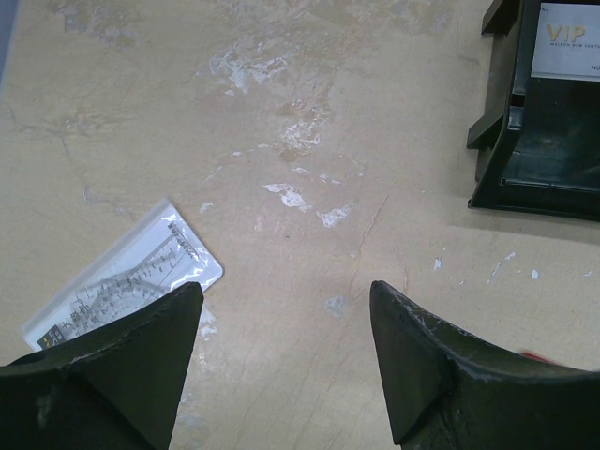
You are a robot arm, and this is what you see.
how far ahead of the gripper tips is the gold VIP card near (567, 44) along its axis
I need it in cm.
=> 20.0
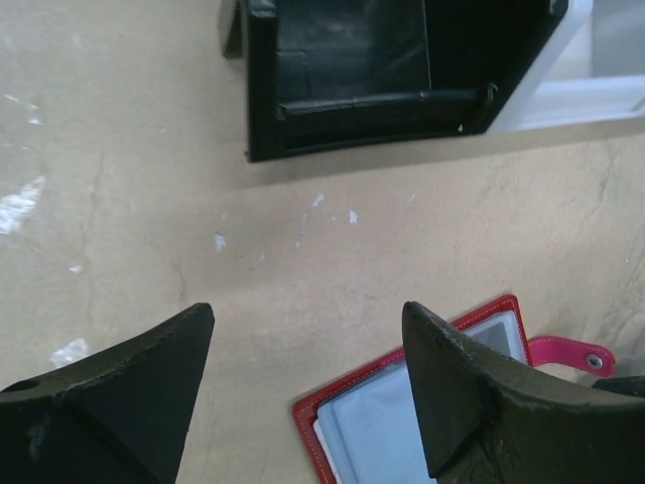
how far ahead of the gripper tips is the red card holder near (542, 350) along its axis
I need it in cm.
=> 4.4
